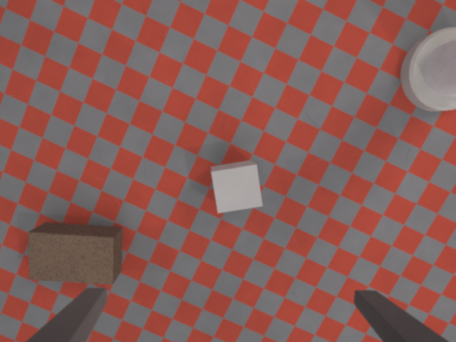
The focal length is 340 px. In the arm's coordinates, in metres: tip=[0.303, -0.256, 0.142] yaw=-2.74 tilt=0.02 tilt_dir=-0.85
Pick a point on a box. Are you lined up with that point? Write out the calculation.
Box: at (75, 253)
Spot straight below the gripper: (217, 194)
Offset right in the picture: about -0.164 m
Offset up in the picture: about -0.072 m
Picture right, in the arm's axes = (cos(yaw), sin(yaw)) = (cos(-2.74), sin(-2.74)) = (-0.920, -0.391)
Picture up, in the arm's axes = (-sin(yaw), cos(yaw)) = (0.391, -0.920)
Move = offset right * picture right + offset up * picture up = -0.164 * (-0.920, -0.391) + (-0.072) * (0.391, -0.920) = (0.123, 0.130) m
Target = tip + move = (0.303, -0.256) + (0.123, 0.130) = (0.426, -0.126) m
Distance to move = sqrt(0.123^2 + 0.130^2) = 0.179 m
Lined up (within 0.02 m)? 0.179 >= 0.02, so no
